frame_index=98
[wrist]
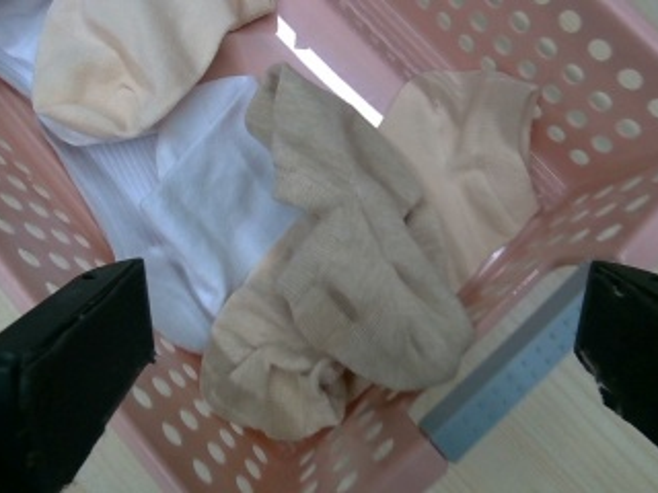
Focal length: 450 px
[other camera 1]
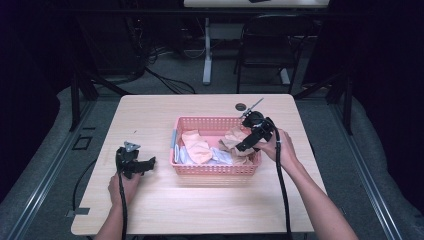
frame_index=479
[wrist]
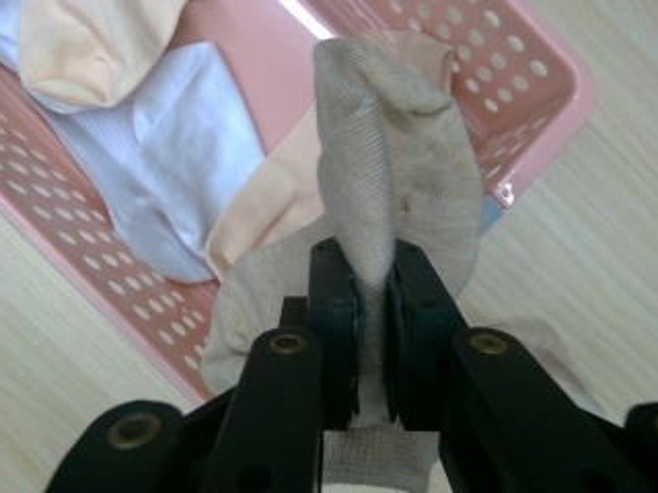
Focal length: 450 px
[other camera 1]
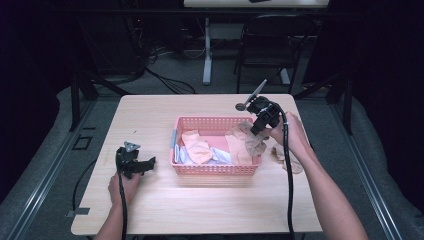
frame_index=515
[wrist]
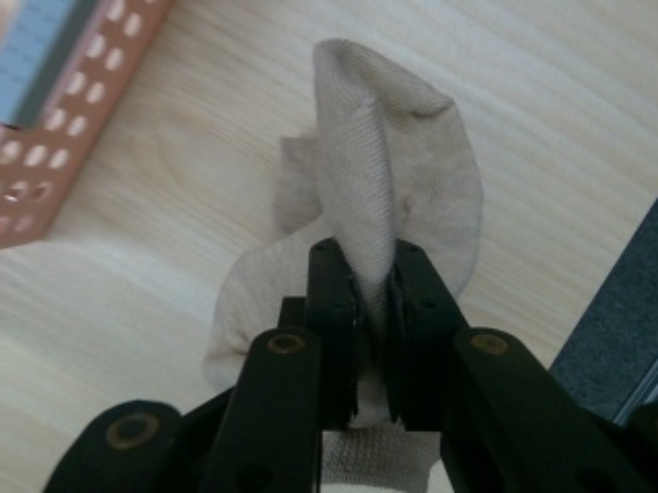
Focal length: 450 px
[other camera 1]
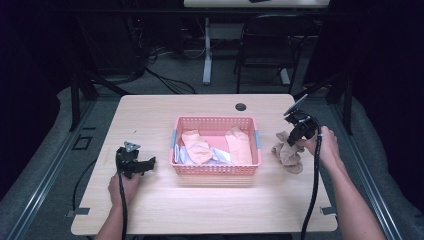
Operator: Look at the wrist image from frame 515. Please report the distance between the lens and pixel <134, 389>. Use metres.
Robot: 0.210 metres
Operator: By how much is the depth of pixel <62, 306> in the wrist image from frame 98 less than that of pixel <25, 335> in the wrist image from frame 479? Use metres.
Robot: 0.189 metres
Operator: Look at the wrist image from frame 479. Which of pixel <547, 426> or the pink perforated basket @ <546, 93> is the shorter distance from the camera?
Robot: Pixel <547, 426>
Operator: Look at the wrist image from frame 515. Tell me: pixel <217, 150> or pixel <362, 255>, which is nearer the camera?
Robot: Pixel <362, 255>
